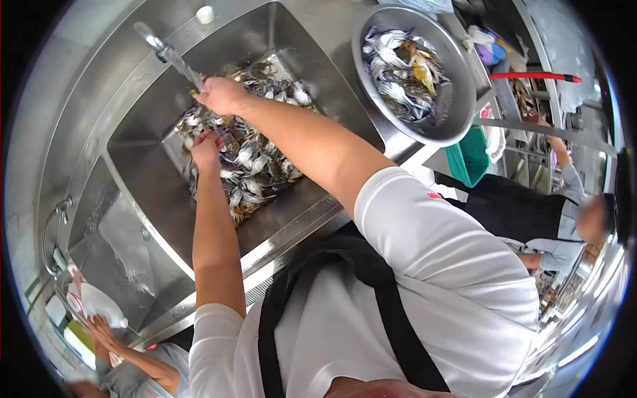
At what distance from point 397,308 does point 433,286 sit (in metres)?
0.039

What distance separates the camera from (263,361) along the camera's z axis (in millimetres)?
164

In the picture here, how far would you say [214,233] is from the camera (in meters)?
0.343

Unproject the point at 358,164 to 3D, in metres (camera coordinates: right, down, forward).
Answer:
(0.045, -0.040, 0.226)

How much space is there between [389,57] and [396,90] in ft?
0.283

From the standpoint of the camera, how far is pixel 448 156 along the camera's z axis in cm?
102.9

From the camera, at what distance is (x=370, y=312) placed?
0.576 ft

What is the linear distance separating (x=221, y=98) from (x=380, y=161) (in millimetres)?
302

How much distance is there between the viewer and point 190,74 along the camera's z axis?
0.237m

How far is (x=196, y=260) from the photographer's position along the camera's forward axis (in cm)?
31.5

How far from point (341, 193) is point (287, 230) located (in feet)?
0.869

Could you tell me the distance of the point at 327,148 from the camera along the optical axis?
0.244 meters

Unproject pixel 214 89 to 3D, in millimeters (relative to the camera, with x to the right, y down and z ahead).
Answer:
(-201, -213, 317)

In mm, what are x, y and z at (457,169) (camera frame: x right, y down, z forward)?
(853, -183, 1035)

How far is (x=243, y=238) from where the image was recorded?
736mm

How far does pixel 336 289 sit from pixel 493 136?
1361 millimetres

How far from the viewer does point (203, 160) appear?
1.332ft

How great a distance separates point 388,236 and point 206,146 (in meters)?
0.437
